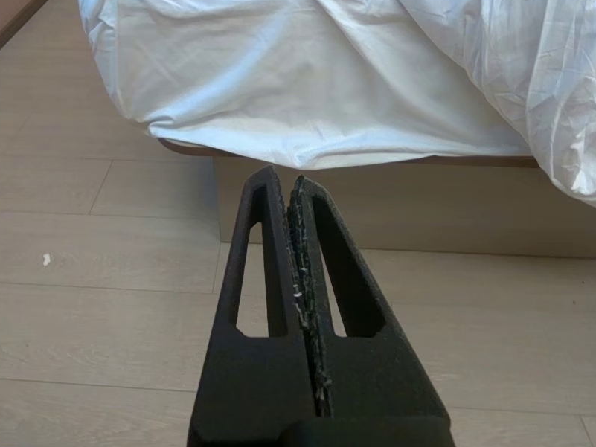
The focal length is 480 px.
(1) Could you tell me how far apart point (122, 262) and the duvet at (579, 76) really are? Tell me briefly.
Solution: The distance is about 80.7 cm.
(2) The duvet at (579, 76) and point (393, 251): which one is nearer to the camera? Tell me briefly.
Solution: the duvet at (579, 76)
(3) Point (488, 155) — depth? Tell me briefly.
Solution: 72.6 cm from the camera.
(4) Please identify which of point (562, 79) and point (39, 143) is nearest the camera. Tell me briefly.
Solution: Point (562, 79) is nearer the lens.
(5) Report the depth value at point (539, 126). Tell me briefly.
Solution: The depth is 59.7 cm.
(6) From this vantage point, how far off is point (281, 137)? Tell me briefly.
Solution: Somewhere near 72.0 cm.
(7) Using depth, how far is point (488, 155) from point (39, 143)? Tell me briefly.
Solution: It comes to 106.6 cm.
